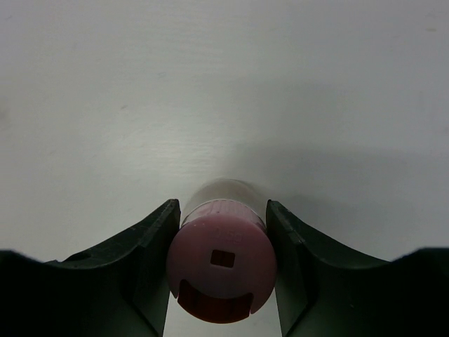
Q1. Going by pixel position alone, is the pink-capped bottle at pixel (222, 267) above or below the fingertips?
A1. Below.

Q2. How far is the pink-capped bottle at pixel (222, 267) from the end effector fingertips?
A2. 0.046 m.

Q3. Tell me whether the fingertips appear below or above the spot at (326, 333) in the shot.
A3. Above.

